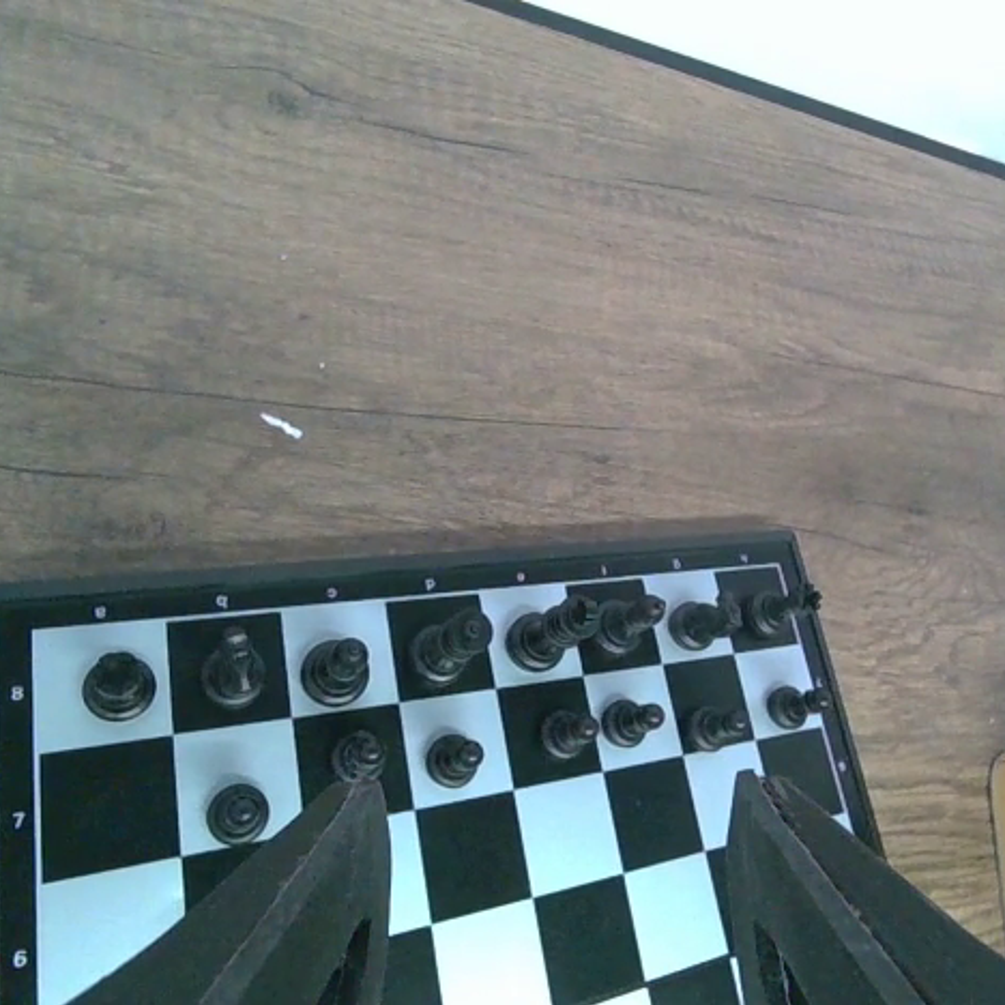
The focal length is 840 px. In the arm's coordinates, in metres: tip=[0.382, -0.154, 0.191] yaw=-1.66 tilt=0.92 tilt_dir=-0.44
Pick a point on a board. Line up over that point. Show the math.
Board: at (559, 900)
Where the gripper would land: (312, 865)
Offset right in the image ≈ 0.072 m
Offset up in the image ≈ -0.010 m
Image right, in the arm's axes = (cos(yaw), sin(yaw)) = (cos(-1.66), sin(-1.66)) = (-0.089, -0.996)
Image up, in the arm's axes = (-sin(yaw), cos(yaw)) = (0.996, -0.089)
Move = offset right × image right + offset up × image up = 0.072 × (-0.089, -0.996) + (-0.010) × (0.996, -0.089) = (-0.016, -0.071) m
Goal = tip + move = (0.382, -0.154) + (-0.016, -0.071) = (0.366, -0.225) m
Distance to move = √((-0.016)² + (-0.071)²) = 0.073 m
Lined up before the move (within 0.02 m)? 0.073 ≥ 0.02, so no
